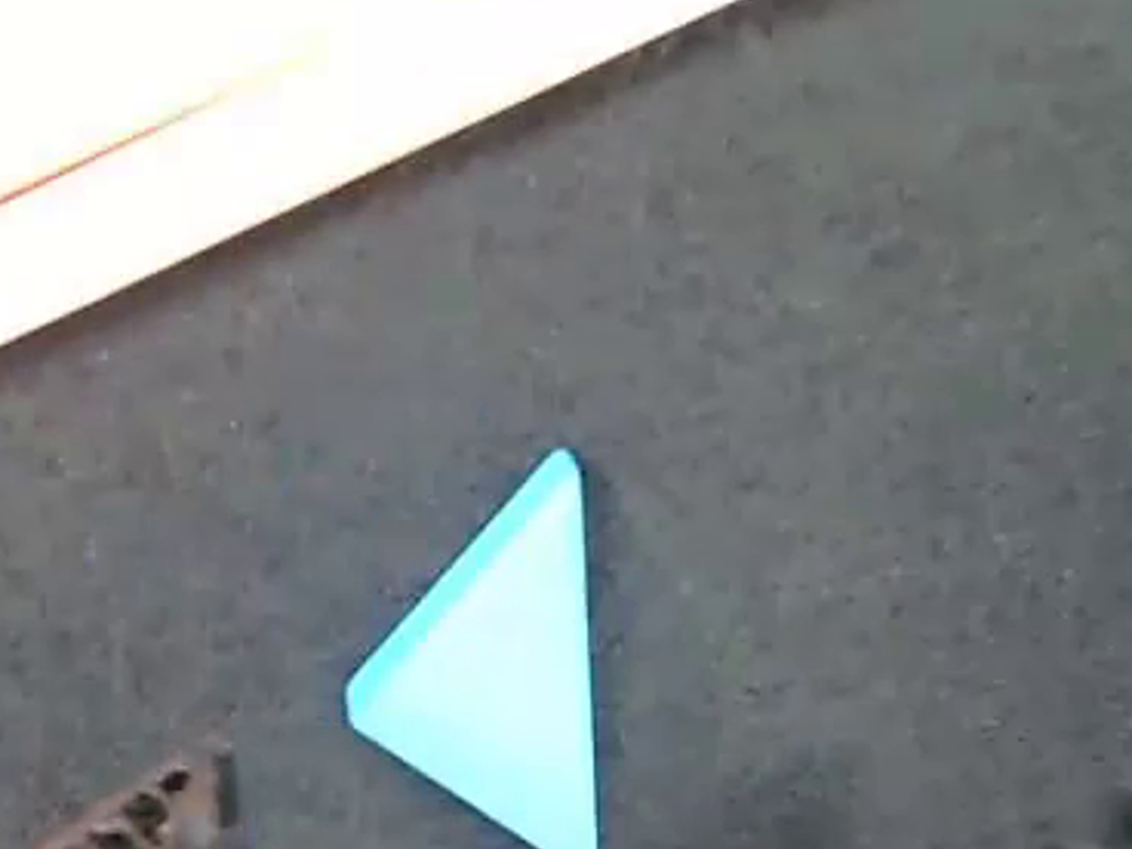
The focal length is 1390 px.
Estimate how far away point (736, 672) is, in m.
0.152
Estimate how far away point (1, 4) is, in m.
0.120
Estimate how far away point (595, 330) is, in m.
0.135
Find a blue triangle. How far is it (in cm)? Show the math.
Position in the image: (496, 678)
Endpoints: (356, 672), (593, 663)
Span in pixels = sqrt((593 - 356)**2 + (672 - 663)**2) = 237 px
True span ~ 2.5 cm
Depth = focal length * true span / span in pixels = 1390 * 2.5 / 237 = 14.7 cm
